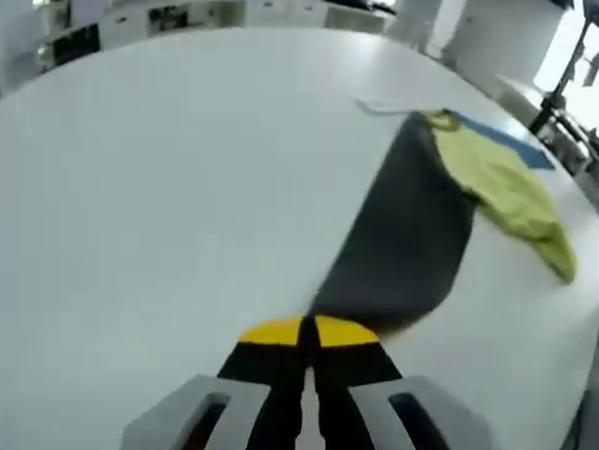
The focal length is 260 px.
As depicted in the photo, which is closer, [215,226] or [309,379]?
[309,379]

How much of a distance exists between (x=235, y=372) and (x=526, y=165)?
23.88 inches

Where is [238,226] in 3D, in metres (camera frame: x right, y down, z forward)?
(-0.052, 0.002, 0.219)

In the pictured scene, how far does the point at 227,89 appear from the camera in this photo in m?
0.358

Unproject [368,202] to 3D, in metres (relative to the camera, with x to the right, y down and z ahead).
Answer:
(0.070, -0.023, 0.257)

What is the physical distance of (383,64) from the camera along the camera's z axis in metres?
0.587

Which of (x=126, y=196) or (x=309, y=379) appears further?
(x=126, y=196)

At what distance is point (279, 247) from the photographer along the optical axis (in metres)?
0.214

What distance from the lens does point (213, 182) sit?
0.798 ft

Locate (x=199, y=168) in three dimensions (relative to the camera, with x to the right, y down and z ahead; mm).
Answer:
(-104, -58, 251)

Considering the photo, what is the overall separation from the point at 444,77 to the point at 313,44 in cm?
46.1

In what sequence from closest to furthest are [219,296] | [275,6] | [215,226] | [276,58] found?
[219,296] < [215,226] < [276,58] < [275,6]

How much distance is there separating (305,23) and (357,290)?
2.473 meters

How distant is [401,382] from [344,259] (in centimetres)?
14.9

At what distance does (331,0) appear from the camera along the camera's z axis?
6.278ft

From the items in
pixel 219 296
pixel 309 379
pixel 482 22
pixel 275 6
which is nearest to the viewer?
pixel 309 379

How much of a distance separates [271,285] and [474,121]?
1.941 ft

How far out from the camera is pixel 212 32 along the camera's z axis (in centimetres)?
58.0

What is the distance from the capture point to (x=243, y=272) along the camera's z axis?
0.195 metres

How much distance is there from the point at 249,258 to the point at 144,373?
0.124 m

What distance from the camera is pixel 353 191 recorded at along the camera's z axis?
0.266m

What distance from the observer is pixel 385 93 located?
1.468 feet

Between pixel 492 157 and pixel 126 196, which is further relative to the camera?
pixel 492 157
